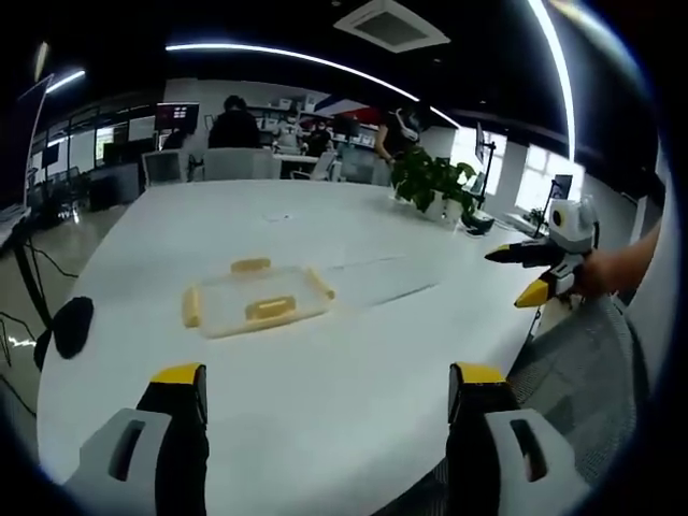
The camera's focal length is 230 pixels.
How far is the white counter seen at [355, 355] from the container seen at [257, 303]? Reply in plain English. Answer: 0.122 m
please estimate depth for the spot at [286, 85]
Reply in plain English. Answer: That's 4.140 m.
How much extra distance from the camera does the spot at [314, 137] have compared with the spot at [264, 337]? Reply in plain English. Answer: The spot at [314, 137] is 3.757 m farther back.
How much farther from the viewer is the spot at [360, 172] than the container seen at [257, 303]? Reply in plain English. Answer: Depth difference is 2.587 m.
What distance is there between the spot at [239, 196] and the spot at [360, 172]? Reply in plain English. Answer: Just about 2.364 m.
